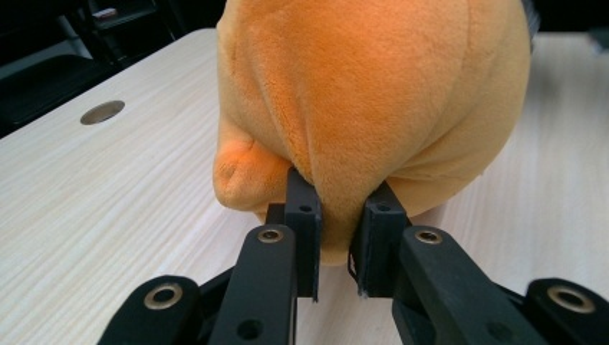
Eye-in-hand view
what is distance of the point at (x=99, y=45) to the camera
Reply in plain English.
The distance between the lens and the point at (x=99, y=45) is 1313 millimeters.
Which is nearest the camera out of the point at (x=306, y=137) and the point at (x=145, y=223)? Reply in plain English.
Of the point at (x=145, y=223) and the point at (x=306, y=137), the one nearer the lens is the point at (x=306, y=137).
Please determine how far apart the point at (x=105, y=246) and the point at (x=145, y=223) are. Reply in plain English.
The real-world distance between the point at (x=105, y=246) and the point at (x=145, y=223) is approximately 27 millimeters.
